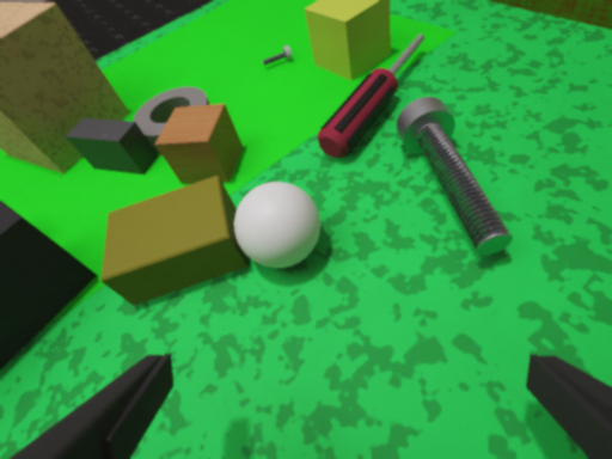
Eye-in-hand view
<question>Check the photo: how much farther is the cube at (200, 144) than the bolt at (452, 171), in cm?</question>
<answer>Roughly 3.3 centimeters farther from the camera.</answer>
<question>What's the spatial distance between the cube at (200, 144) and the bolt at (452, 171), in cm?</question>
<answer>About 14.2 centimeters, straight-line.</answer>
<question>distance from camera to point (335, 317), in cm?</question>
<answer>17.1 centimeters, roughly.</answer>
